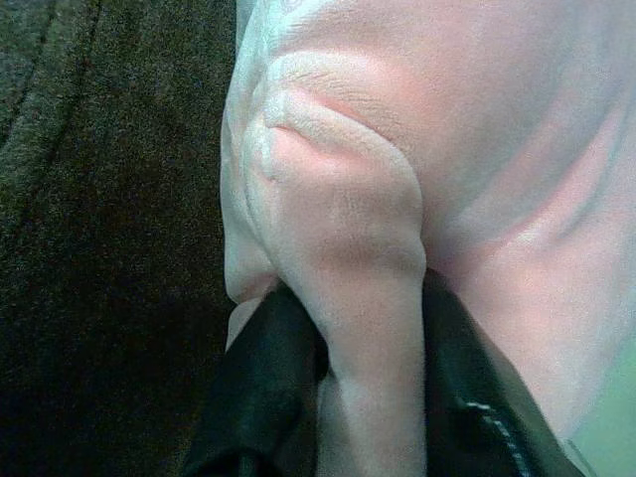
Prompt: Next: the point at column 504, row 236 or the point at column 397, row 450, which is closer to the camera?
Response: The point at column 397, row 450

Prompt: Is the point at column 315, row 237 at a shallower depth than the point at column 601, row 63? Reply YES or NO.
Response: YES

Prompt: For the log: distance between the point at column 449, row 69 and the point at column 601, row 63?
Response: Approx. 4 cm

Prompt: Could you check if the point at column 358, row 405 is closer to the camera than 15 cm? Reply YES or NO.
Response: YES

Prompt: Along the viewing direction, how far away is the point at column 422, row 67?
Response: Approx. 7 cm

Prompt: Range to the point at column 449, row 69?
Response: Approx. 7 cm

